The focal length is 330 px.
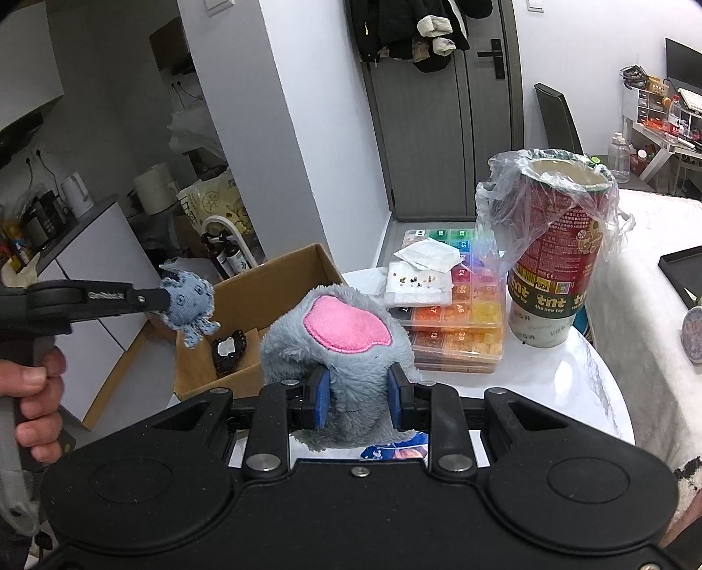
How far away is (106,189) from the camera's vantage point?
1.606m

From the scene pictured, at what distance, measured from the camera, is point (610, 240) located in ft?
0.782

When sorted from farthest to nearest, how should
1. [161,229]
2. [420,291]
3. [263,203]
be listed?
[161,229]
[263,203]
[420,291]

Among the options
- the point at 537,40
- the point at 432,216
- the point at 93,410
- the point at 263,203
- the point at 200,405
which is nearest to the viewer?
the point at 200,405

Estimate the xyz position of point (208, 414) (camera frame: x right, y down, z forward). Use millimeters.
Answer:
(-40, 33, 75)

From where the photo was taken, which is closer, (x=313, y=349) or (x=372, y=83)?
(x=313, y=349)

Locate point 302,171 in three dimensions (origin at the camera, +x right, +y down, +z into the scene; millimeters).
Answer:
(-163, -334, 875)

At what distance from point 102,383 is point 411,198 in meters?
2.042

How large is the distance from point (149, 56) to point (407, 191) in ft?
6.072

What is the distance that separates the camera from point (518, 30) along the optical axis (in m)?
1.055

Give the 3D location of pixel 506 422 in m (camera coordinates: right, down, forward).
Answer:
(0.036, 0.033, 0.070)

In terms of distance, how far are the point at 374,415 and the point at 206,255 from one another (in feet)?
5.597

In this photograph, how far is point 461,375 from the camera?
34.6cm

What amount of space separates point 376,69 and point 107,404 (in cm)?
224.2

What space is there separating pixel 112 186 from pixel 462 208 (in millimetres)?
2286

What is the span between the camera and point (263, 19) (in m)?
0.579

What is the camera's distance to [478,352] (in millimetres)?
320

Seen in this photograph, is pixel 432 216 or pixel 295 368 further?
pixel 432 216

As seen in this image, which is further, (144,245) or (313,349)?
(144,245)

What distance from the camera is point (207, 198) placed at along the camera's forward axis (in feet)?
3.344

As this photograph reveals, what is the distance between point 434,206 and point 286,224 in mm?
1132

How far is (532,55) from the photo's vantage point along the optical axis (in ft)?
3.679

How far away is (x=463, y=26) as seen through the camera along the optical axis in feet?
3.404
